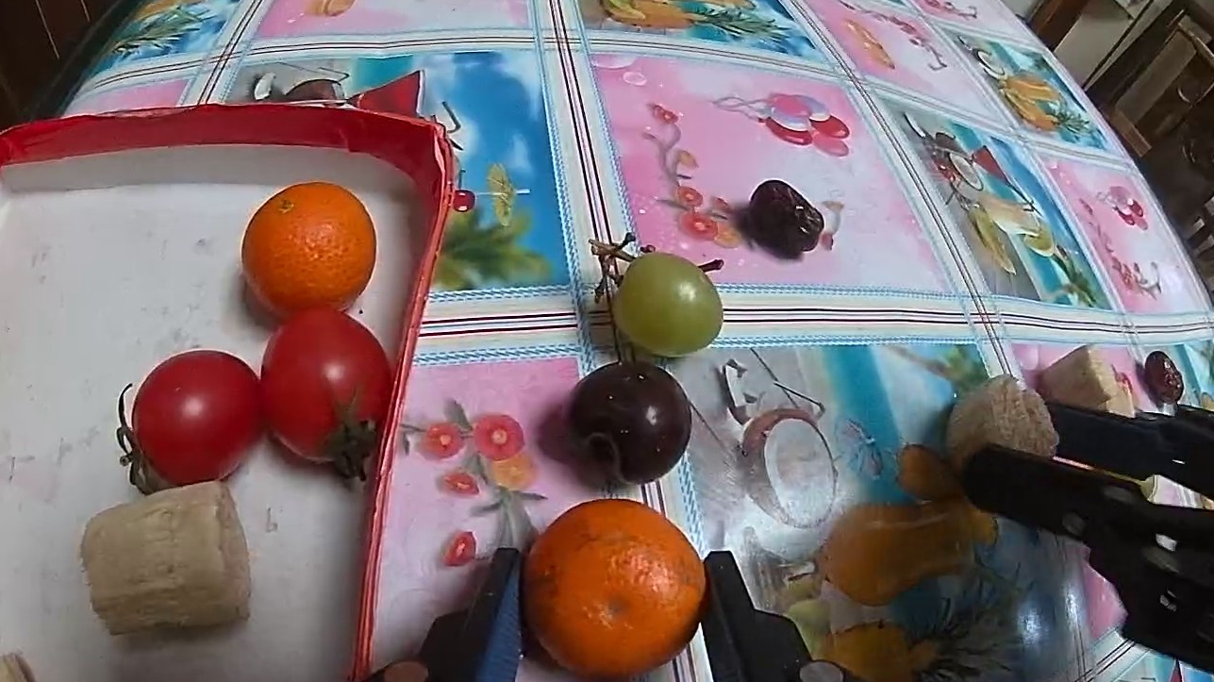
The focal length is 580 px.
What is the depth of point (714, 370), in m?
0.16
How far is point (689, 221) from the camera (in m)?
0.18
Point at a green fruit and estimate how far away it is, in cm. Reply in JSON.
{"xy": [665, 307], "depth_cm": 13.7}
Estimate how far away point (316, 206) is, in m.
0.12
